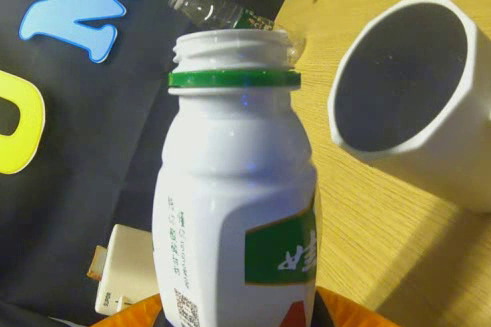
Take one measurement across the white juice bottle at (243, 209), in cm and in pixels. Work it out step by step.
Actual size ≈ 4.8 cm
Edge pixels: (152, 209), (314, 209)
Size in the image = 314 - 152 = 162 px
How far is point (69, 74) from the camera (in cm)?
69.4
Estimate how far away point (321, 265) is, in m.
0.243
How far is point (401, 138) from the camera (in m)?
0.148
